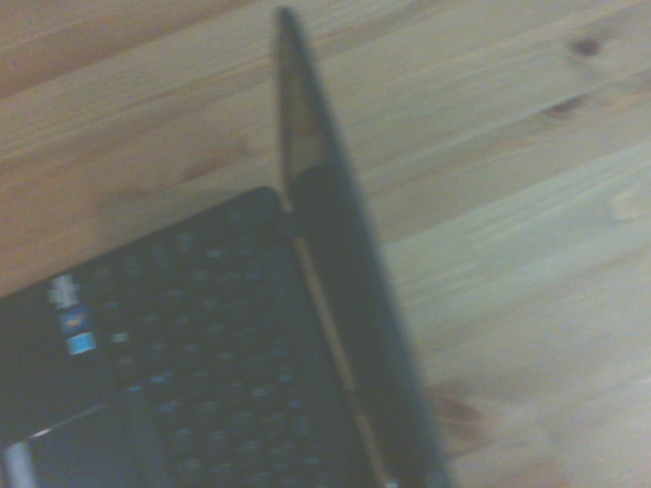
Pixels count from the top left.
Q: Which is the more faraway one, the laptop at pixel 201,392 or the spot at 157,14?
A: The spot at 157,14.
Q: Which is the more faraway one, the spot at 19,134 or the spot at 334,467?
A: The spot at 19,134.
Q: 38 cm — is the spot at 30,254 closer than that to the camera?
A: Nope.
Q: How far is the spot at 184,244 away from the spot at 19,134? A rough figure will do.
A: 14 cm.
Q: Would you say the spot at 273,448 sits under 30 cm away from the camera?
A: Nope.
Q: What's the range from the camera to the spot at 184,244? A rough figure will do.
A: 47 cm.
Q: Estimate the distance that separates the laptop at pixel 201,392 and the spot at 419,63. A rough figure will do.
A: 25 cm.
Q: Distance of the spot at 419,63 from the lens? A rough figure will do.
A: 51 cm.
